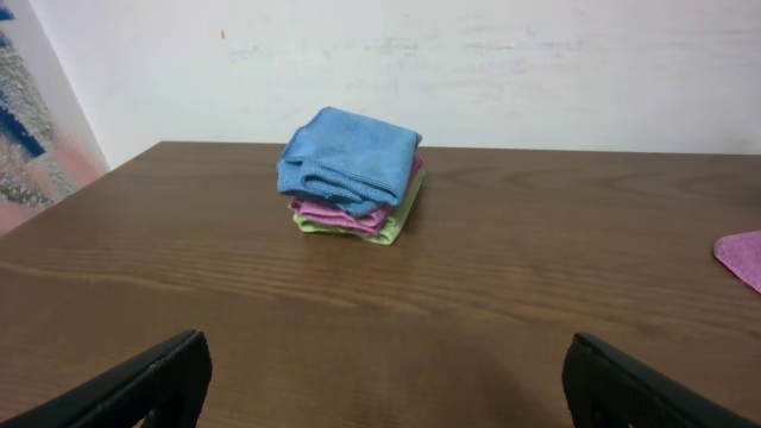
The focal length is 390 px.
Q: how far are the fingertips from the blue cloth @ <345, 164>? A rough figure will do. Say it as you would aloud. Answer: Two hundred ninety-four millimetres
Is the purple cloth @ <321, 213> further left than the gripper is? Answer: Yes
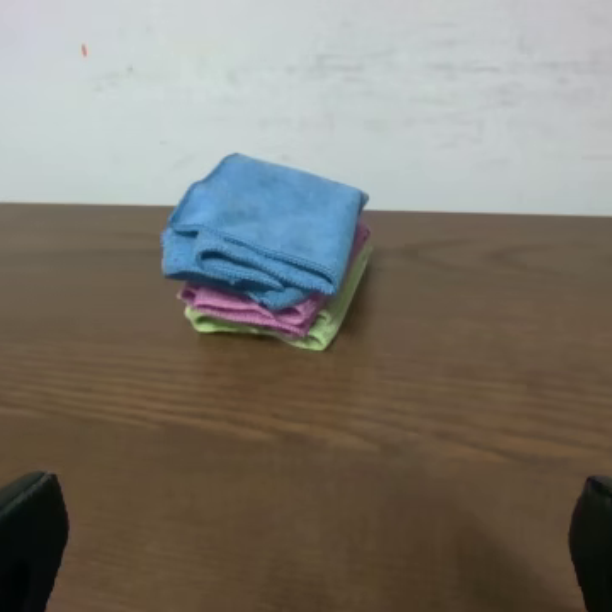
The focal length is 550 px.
Q: how far are the fingertips from the blue cloth @ <259, 237>? A rough figure will do. Say it as you would aloud. Answer: Two hundred ninety-three millimetres
Is the green cloth @ <209, 323> further left than the gripper is? Answer: Yes
